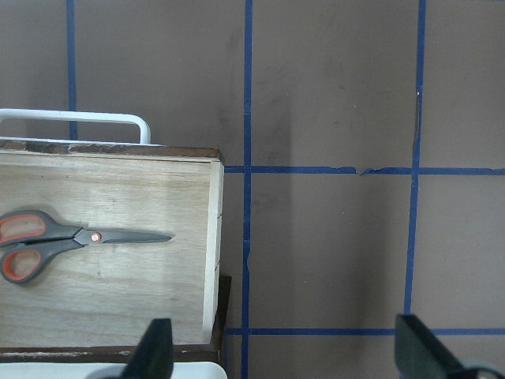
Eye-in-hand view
Looking through the wrist camera, the vertical separation between the gripper's forward line and the white handle is 5 in up.
Compared with the fingertips, the white handle sits off to the side by 10 in to the left.
Relative to the end effector, the scissors falls on the left.
